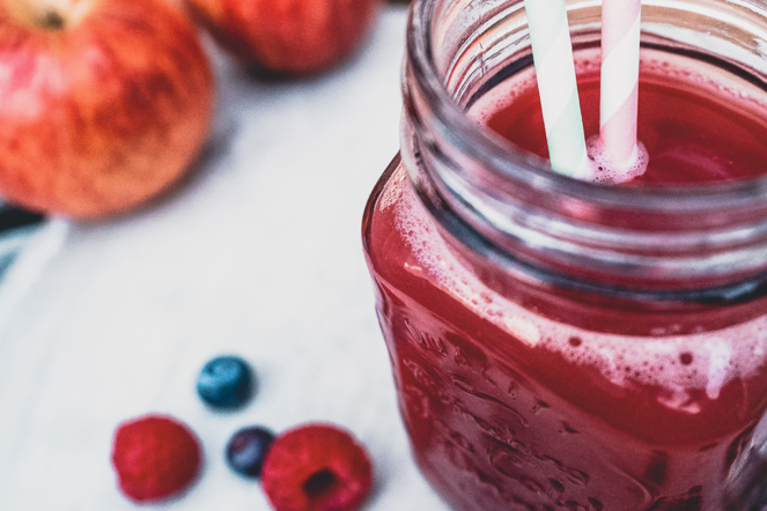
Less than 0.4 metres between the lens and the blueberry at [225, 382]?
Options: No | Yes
Yes
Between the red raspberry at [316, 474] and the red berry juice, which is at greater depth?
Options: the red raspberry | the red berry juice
the red raspberry
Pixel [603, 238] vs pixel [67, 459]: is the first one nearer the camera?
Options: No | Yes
Yes
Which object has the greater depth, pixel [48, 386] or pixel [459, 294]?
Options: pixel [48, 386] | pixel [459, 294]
pixel [48, 386]
